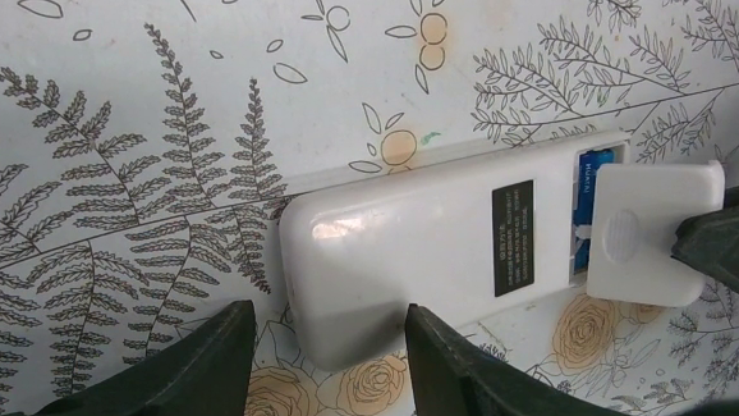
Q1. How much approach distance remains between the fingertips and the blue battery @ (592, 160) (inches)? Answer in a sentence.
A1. For the fingertips to be even with the blue battery @ (592, 160), the arm must advance 2.2 in.

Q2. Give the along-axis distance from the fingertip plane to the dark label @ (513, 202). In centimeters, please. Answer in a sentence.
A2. The approach-axis offset between the TCP and the dark label @ (513, 202) is 3.3 cm.

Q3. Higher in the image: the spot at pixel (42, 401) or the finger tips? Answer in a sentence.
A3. In the image, the finger tips appear higher than the spot at pixel (42, 401).

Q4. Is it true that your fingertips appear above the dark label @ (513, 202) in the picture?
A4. No.

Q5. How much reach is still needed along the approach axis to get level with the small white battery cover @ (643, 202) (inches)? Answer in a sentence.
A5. To be level with the small white battery cover @ (643, 202), the gripper must still advance 1.2 in.

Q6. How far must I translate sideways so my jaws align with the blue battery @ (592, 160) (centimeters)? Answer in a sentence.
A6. The lateral offset of the blue battery @ (592, 160) from the gripper fingertips is 9.1 cm right.

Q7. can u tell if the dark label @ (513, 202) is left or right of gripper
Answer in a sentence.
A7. From the hand's current position, the dark label @ (513, 202) is to the right.

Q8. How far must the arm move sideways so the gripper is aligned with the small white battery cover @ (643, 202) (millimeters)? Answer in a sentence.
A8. Centering the tool tip on the small white battery cover @ (643, 202) calls for a sideways translation of 99 mm right.

